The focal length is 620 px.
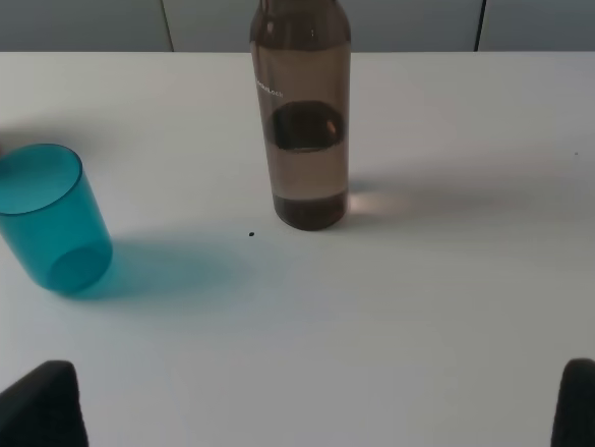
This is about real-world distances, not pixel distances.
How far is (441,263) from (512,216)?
69mm

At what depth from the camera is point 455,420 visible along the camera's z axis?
33.2cm

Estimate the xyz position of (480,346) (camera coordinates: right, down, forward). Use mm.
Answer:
(106, 71, 361)

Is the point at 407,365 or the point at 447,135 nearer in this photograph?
the point at 407,365

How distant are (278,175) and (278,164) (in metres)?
0.011

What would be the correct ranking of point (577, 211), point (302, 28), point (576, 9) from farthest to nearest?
point (576, 9)
point (577, 211)
point (302, 28)

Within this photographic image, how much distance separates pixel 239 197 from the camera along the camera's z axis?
0.454m

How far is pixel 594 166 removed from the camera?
18.32 inches

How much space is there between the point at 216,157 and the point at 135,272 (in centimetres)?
12.2

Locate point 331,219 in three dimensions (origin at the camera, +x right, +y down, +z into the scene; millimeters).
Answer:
(23, -3, 427)

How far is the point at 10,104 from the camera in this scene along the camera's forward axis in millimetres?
544

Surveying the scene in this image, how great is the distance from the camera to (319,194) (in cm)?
40.7

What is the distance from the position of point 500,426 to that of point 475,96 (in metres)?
0.295

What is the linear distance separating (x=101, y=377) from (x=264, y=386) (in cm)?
9.4

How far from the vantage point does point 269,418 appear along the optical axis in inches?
13.17

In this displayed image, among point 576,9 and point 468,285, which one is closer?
point 468,285

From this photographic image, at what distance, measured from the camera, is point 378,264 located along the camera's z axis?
405 mm

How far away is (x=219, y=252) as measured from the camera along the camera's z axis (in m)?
0.418

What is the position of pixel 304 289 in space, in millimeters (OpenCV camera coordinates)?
(5, 42, 393)

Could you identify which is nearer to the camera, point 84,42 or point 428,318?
point 428,318

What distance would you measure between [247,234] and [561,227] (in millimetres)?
214

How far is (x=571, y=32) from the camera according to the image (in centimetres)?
70.9

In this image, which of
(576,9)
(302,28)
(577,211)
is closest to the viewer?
(302,28)
